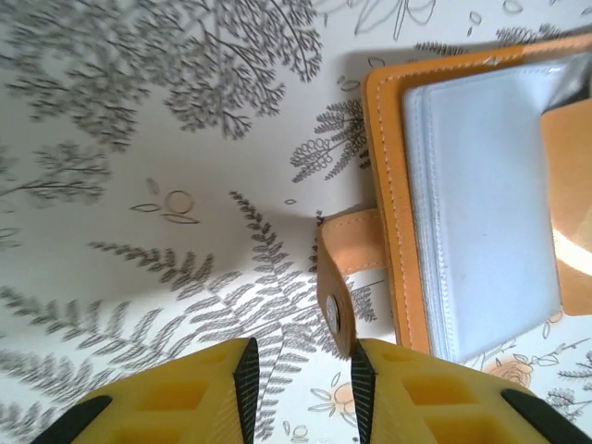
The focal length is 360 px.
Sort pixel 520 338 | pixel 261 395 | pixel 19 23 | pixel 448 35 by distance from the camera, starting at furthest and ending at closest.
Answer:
1. pixel 520 338
2. pixel 261 395
3. pixel 448 35
4. pixel 19 23

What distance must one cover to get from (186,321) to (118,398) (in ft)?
0.189

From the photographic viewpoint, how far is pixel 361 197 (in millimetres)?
120

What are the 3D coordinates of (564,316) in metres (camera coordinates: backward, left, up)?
(-0.160, -0.119, -0.042)

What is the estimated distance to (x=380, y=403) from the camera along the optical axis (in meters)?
0.066

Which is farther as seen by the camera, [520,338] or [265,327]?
[520,338]

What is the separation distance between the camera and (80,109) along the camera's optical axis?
9.4cm

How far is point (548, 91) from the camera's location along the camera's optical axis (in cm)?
11.6

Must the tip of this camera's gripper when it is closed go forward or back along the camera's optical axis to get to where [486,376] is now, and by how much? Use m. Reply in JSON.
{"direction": "back", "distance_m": 0.026}

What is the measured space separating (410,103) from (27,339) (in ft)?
0.438

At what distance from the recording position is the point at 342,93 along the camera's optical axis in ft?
0.355

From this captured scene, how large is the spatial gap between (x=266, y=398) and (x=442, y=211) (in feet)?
0.307

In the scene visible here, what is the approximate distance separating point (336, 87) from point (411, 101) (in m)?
0.023

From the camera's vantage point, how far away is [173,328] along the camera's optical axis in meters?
0.119

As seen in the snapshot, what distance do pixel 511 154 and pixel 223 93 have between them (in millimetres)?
92

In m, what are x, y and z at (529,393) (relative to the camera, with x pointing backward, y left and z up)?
(-0.062, -0.040, -0.030)

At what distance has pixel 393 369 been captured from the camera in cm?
7.1

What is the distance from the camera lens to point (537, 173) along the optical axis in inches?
4.83

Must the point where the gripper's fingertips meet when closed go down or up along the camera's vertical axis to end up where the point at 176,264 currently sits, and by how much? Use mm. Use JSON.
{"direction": "up", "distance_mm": 21}

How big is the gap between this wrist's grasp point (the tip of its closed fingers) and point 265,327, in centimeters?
3.6

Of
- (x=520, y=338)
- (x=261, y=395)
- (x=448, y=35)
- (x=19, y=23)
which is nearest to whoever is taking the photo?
(x=19, y=23)

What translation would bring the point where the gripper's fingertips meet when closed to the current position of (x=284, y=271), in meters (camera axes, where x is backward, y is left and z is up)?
(-0.028, 0.007, 0.018)

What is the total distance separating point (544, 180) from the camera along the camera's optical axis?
0.125 m

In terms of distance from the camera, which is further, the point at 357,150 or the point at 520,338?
the point at 520,338

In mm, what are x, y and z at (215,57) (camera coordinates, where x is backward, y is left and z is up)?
(-98, 23, 45)

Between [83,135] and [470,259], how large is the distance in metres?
0.122

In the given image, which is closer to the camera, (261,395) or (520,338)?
(261,395)
